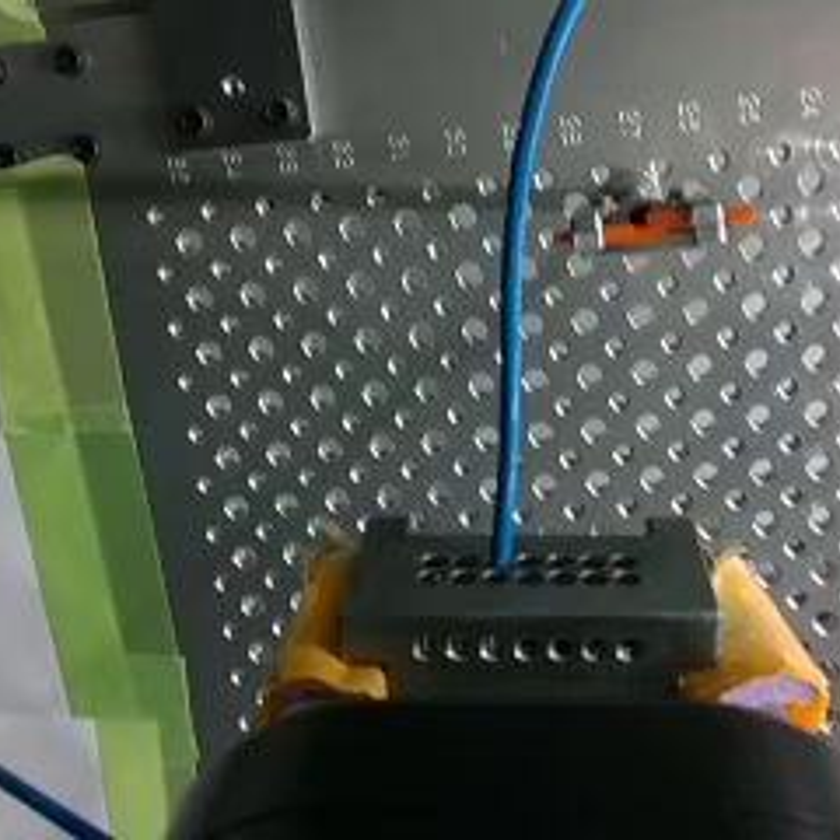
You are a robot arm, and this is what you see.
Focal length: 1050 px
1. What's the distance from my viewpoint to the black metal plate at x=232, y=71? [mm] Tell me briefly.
Its depth is about 362 millimeters.
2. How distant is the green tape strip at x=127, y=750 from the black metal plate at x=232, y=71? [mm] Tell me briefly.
Just about 272 millimeters.
